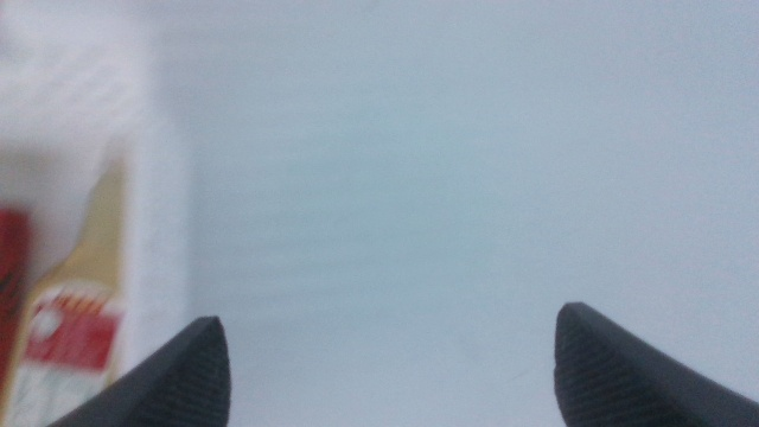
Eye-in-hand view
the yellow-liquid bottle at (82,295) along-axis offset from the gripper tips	5 in
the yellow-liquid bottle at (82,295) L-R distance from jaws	left by 6 in
